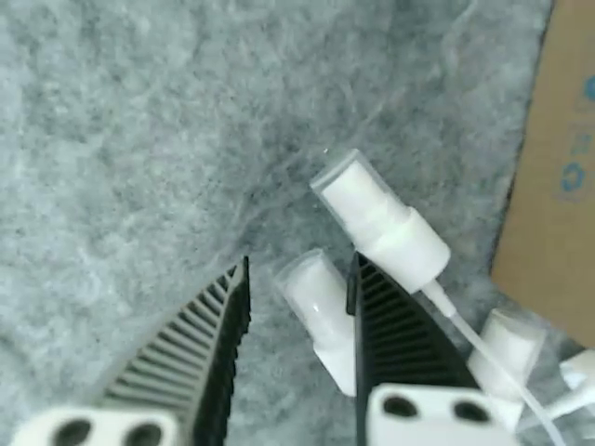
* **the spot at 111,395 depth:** 8.3 centimetres
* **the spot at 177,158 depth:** 11.7 centimetres
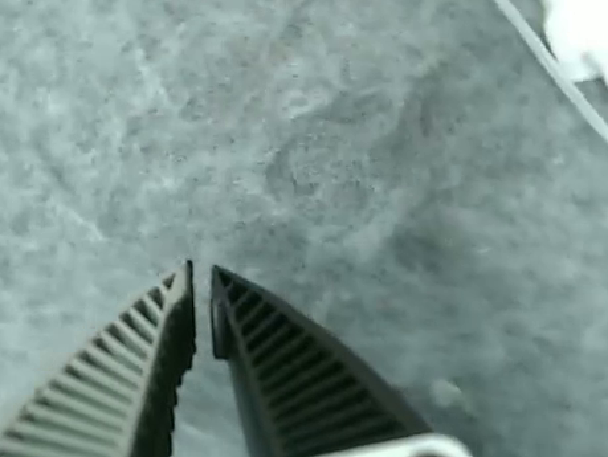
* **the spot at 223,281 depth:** 12.6 centimetres
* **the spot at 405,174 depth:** 15.2 centimetres
